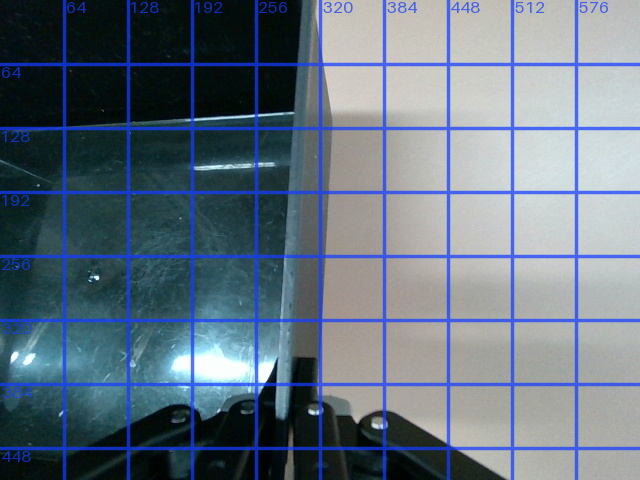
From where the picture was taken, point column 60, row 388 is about 9.5 in away.
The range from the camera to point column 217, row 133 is 10.1 in.
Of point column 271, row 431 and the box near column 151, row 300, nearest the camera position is point column 271, row 431.
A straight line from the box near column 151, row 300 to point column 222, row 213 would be 2.8 in long.
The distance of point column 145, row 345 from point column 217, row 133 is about 5.6 in.
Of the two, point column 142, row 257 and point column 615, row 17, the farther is point column 615, row 17.
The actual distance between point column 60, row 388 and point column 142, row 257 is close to 3.8 in.
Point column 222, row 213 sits 9.8 in from the camera.
